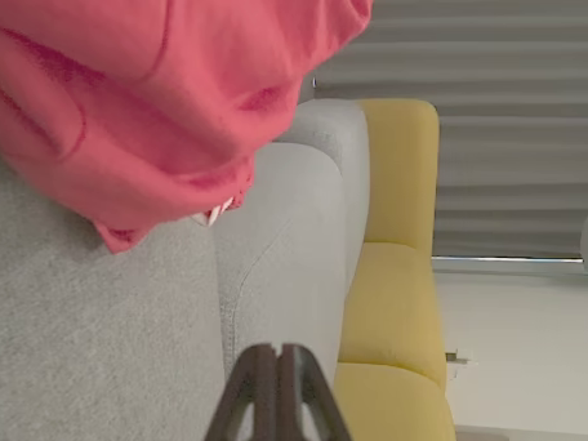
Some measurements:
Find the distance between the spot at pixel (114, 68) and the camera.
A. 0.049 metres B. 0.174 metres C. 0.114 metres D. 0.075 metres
C.
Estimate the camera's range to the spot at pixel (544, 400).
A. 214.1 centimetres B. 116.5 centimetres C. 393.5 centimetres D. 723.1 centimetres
A.
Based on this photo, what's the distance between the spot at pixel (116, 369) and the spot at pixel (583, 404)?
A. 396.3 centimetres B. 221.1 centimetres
B.
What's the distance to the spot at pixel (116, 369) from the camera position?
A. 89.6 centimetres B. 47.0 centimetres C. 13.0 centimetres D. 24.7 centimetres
D.
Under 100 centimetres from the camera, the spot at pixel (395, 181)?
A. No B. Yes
A.
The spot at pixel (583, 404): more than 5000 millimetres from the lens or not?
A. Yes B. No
B.
